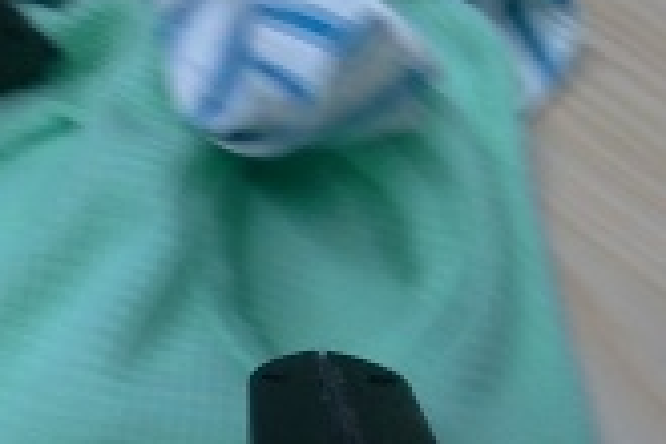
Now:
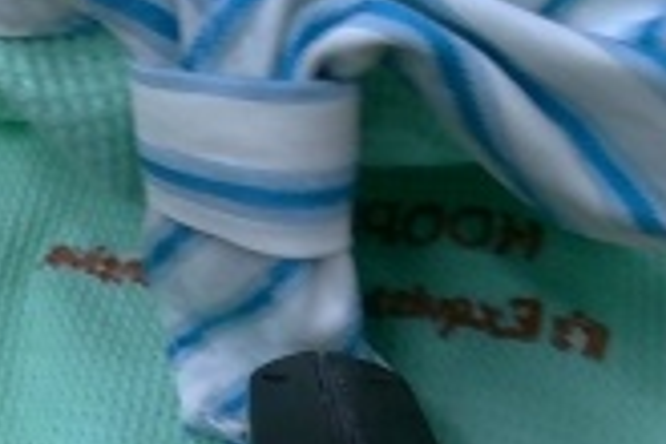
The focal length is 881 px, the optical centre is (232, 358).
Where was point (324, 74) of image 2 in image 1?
moved
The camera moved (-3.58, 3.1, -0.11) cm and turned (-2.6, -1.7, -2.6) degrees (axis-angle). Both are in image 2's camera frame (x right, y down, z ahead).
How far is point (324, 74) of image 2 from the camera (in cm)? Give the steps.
Same point in image 1: it moved, so can't triangulate
Depth by eye ≈ 10.7 cm
